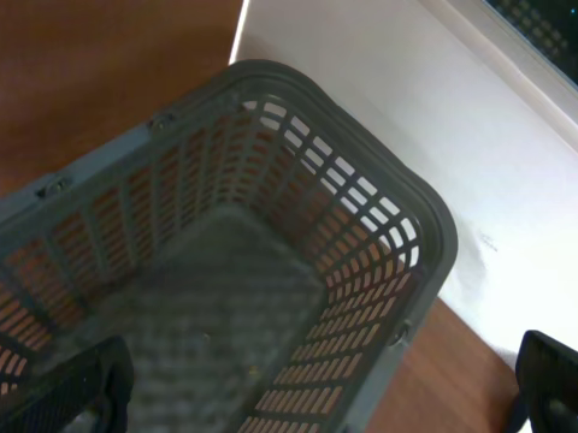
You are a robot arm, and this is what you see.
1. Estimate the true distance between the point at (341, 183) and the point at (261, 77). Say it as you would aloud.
fifteen centimetres
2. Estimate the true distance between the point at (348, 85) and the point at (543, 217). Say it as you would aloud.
thirty-three centimetres
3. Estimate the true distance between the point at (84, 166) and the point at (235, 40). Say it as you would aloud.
forty-three centimetres
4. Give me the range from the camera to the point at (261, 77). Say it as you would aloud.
forty-two centimetres
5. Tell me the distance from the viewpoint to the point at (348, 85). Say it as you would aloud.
fifty-eight centimetres
